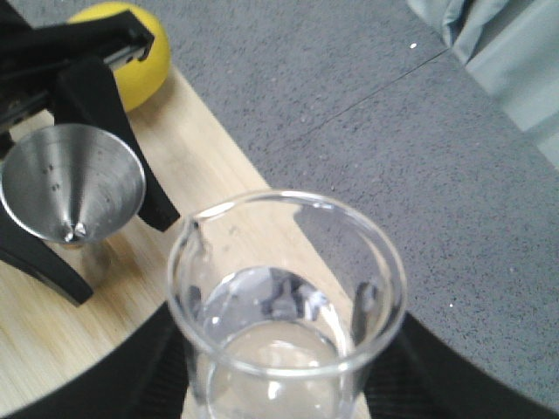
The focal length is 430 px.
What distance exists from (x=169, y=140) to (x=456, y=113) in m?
0.316

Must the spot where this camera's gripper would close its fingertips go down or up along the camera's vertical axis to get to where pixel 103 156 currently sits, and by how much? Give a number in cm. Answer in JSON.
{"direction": "up", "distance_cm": 4.9}

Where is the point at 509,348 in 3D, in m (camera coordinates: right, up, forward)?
(0.192, -0.126, 0.366)

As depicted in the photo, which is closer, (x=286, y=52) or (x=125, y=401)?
(x=125, y=401)

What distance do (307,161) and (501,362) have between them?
0.232 m

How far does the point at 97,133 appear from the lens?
0.524 feet

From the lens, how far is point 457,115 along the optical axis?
0.466 metres

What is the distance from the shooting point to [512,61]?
0.468m

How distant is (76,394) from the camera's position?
68mm

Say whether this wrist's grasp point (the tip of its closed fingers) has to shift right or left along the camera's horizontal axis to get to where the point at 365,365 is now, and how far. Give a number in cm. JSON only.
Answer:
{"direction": "right", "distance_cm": 2.0}

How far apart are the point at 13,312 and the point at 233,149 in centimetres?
17.2

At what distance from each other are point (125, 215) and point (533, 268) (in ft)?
1.305

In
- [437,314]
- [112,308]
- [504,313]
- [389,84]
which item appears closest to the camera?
[112,308]

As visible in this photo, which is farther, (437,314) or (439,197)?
(439,197)

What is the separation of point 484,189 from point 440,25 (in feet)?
0.669

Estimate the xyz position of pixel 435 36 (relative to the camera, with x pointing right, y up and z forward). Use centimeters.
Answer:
(18.0, 19.4, 50.9)

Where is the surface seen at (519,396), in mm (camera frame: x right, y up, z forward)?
(37, -31, 67)

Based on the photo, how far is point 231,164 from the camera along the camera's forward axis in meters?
0.317

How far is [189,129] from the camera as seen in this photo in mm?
317

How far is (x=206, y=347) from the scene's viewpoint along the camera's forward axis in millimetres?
90

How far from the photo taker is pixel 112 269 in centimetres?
26.2

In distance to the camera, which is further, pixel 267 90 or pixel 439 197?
pixel 439 197

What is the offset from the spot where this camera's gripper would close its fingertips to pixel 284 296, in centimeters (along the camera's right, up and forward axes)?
(0.0, 0.3, 1.0)

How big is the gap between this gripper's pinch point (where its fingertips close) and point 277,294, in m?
0.012

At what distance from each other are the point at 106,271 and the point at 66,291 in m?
0.115

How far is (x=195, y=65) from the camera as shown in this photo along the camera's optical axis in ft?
1.194

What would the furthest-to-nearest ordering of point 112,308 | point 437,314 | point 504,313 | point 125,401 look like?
point 504,313 > point 437,314 > point 112,308 > point 125,401
